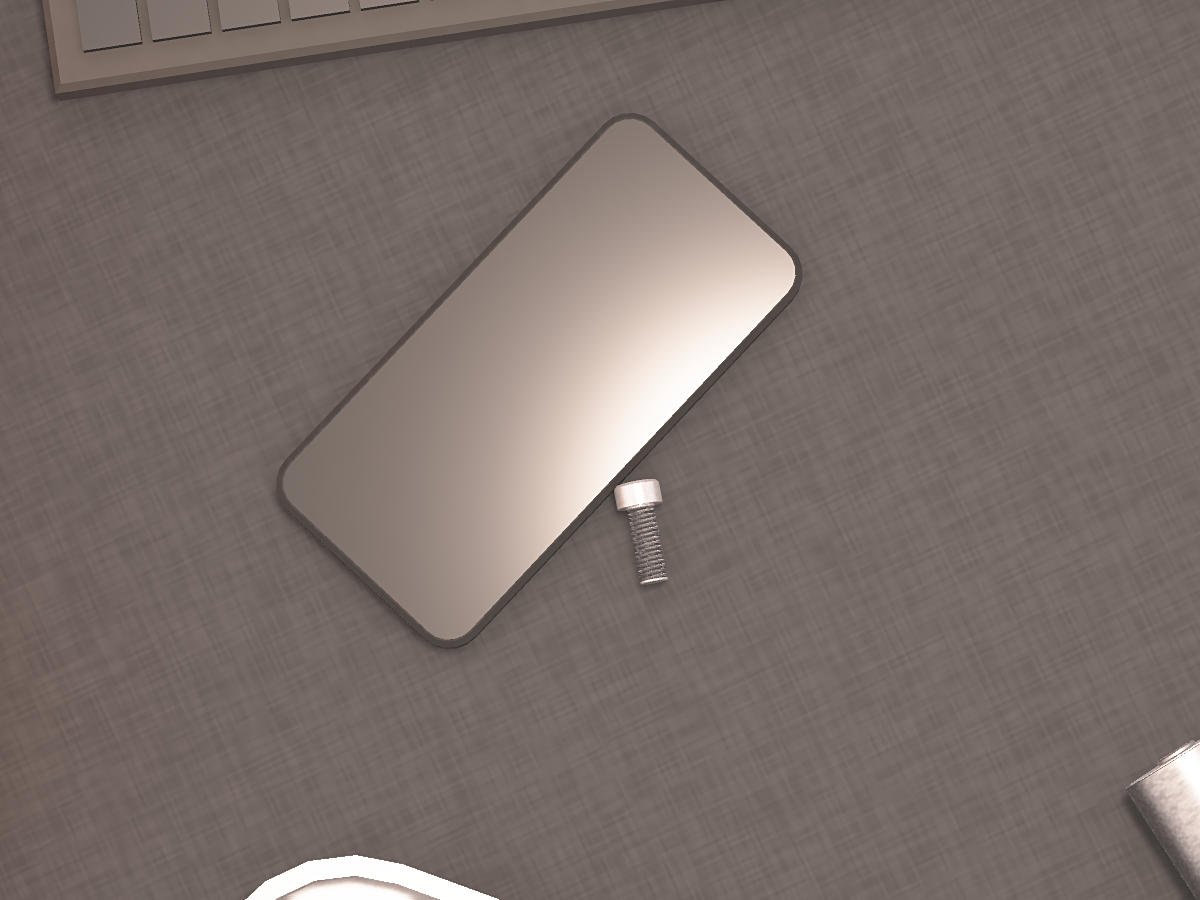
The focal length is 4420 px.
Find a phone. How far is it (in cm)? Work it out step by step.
Position in the image: (539, 380)
Endpoints: (356, 574), (722, 184)
Size in pixels = sqrt((722 - 356)**2 + (574 - 184)**2) = 535 px
Real size ~ 14.5 cm
Depth = focal length * real size / size in pixels = 4420 * 14.5 / 535 = 119.8 cm
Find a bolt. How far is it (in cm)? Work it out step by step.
Position in the image: (643, 526)
Endpoints: (635, 481), (653, 582)
Size in pixels = sqrt((653 - 635)**2 + (582 - 481)**2) = 103 px
Real size ~ 2.7 cm
Depth = focal length * real size / size in pixels = 4420 * 2.7 / 103 = 115.9 cm
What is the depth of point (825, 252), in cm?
120.7
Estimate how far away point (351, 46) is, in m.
1.202
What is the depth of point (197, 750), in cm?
119.1
